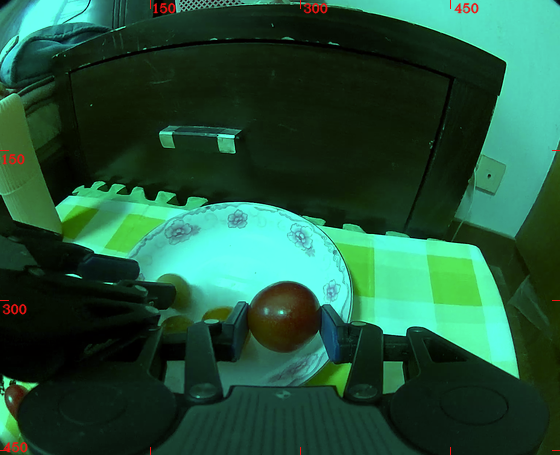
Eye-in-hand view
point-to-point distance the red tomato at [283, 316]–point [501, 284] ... 33 inches
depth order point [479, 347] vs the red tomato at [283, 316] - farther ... Point [479, 347]
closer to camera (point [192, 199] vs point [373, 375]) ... Point [373, 375]
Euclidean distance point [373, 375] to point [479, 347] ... 7 inches
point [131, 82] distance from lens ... 10 inches
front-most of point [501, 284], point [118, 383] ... Point [118, 383]
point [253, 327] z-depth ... 5 inches
